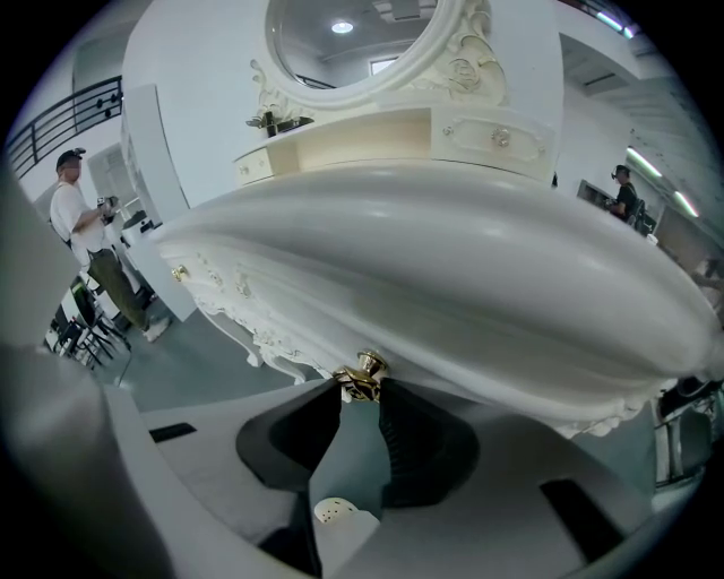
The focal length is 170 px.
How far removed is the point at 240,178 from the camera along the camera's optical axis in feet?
1.236

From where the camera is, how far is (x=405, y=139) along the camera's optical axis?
0.930 ft

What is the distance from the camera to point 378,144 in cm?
31.0

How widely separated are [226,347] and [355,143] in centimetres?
120.6

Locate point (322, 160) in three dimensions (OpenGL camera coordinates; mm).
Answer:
(-105, 361, -387)

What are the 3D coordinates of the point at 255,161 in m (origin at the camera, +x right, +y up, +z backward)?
(-0.280, 0.347, -0.337)

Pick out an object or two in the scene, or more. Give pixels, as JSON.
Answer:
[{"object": "gold knob", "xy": [363, 370]}]

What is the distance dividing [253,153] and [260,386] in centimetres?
91.9

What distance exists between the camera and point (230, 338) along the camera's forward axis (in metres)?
0.922

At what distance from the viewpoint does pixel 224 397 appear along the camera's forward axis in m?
0.645

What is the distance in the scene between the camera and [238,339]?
61.5cm

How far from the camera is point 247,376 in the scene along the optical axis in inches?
28.98

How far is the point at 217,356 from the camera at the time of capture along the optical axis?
825 mm

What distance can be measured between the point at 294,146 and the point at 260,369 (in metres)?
0.954
